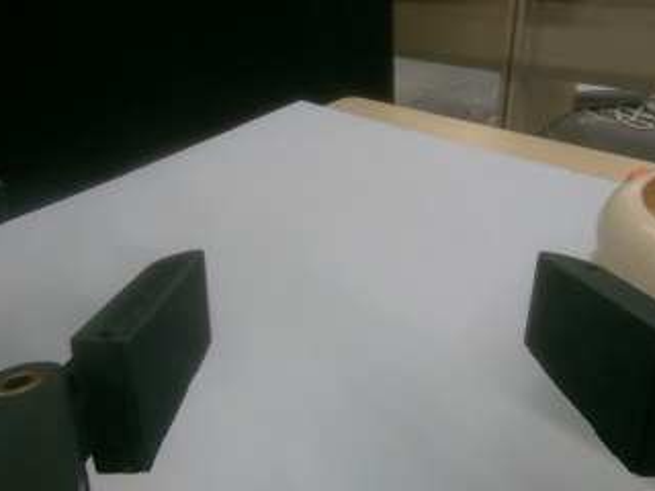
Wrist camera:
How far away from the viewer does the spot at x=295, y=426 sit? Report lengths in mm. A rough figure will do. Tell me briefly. The camera is 234 millimetres from the spot at x=295, y=426.
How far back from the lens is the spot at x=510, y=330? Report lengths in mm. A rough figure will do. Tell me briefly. Somewhere near 267 millimetres.
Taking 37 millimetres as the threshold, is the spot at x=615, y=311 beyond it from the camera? yes
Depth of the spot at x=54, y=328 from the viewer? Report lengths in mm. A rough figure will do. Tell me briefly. It's roughly 316 millimetres from the lens.
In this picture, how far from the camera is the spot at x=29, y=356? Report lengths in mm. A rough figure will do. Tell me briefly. Looks like 296 millimetres.
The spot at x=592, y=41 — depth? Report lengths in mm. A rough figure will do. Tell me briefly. Roughly 1366 millimetres from the viewpoint.
